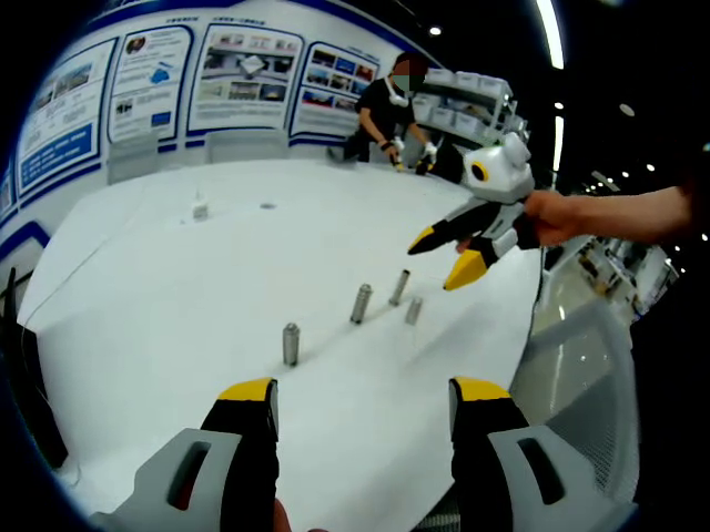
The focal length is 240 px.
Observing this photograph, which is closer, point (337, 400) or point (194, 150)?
point (337, 400)

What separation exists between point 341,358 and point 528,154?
0.32m

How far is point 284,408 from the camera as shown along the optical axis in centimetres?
18.4

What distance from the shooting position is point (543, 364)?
10.80 inches

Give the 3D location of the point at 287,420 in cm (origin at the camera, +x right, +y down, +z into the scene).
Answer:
(-6.5, 13.5, 17.6)

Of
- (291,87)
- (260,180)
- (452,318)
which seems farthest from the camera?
(291,87)

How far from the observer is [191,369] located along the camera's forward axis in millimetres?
181

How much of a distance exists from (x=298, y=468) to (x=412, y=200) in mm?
894

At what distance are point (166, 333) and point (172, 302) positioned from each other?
5.3 centimetres

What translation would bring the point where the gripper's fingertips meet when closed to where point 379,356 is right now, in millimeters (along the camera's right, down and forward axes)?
(20, 40, 146)

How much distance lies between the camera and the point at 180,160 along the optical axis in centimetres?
139.2

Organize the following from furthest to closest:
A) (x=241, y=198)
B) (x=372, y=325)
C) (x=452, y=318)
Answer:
(x=241, y=198) → (x=452, y=318) → (x=372, y=325)

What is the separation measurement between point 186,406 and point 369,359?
0.20 metres

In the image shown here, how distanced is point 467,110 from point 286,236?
3.97 metres

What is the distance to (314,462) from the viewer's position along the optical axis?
5.83 inches

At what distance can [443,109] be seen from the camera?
212.0cm

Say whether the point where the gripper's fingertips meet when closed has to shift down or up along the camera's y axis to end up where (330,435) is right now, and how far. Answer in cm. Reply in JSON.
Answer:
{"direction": "down", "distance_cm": 8.9}

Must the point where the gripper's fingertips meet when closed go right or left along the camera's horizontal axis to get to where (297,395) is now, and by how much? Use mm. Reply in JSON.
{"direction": "left", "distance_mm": 63}

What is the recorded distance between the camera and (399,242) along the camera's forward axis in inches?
20.50

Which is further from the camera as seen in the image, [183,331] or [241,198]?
[241,198]

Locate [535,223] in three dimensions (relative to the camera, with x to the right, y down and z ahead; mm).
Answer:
(226, -62, 237)

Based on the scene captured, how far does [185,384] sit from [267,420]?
180 millimetres

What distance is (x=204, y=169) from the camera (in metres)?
0.73

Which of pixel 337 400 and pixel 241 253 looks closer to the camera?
pixel 337 400

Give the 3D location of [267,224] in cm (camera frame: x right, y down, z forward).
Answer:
(-18.9, -9.7, 45.4)

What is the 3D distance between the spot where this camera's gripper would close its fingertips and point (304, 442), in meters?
0.11

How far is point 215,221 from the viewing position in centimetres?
42.1
